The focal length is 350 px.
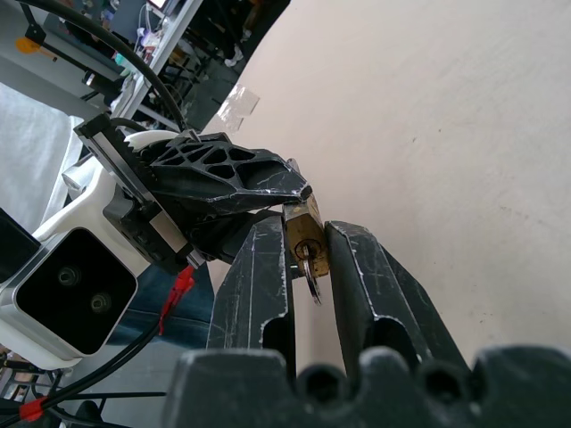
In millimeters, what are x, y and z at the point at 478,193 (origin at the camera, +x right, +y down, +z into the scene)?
(99, -10, 179)

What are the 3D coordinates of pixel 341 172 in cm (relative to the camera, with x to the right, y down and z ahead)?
(4.3, -3.0, 26.7)

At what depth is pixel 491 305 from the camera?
15.2cm

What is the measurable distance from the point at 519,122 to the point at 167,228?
17.8 cm

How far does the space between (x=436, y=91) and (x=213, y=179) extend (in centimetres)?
18.1

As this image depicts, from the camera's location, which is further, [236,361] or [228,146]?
[228,146]

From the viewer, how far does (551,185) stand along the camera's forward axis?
15.5 cm

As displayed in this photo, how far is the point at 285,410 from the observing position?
5.0cm

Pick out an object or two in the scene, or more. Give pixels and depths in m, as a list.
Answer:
- silvery key [309, 277]: 0.108 m

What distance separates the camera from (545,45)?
185 mm

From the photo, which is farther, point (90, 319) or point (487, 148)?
point (487, 148)

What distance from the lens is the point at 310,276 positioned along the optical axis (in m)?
0.108

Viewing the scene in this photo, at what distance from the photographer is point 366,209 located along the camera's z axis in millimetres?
231

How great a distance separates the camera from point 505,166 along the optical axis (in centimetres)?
17.4

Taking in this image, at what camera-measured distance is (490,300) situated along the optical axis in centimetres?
15.4

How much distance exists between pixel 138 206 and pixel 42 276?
0.042 metres

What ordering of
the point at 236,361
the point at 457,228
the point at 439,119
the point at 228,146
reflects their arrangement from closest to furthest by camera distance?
1. the point at 236,361
2. the point at 228,146
3. the point at 457,228
4. the point at 439,119

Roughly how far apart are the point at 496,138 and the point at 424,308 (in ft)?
0.510
